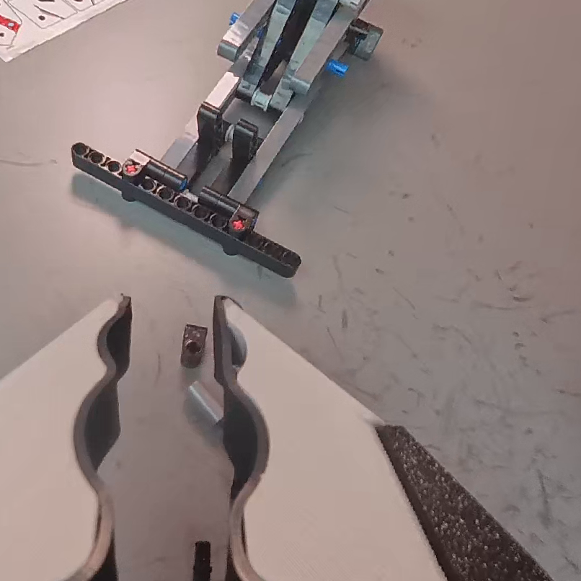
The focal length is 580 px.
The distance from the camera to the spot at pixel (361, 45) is 330 millimeters.
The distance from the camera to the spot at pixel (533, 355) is 253 millimeters.
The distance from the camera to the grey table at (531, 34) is 387 millimeters.
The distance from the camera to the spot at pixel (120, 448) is 181 millimeters.
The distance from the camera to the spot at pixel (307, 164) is 280 millimeters.
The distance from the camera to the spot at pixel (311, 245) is 254 millimeters.
